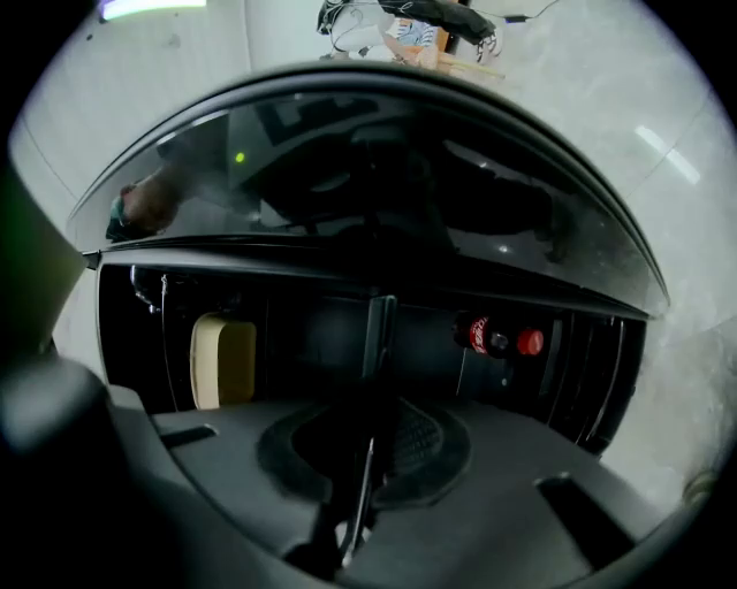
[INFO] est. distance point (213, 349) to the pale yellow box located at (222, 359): 23 millimetres
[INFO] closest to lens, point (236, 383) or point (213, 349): Point (213, 349)
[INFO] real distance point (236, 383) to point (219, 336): 99 millimetres
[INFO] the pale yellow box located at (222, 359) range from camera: 206 millimetres
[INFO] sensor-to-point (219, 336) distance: 197 millimetres
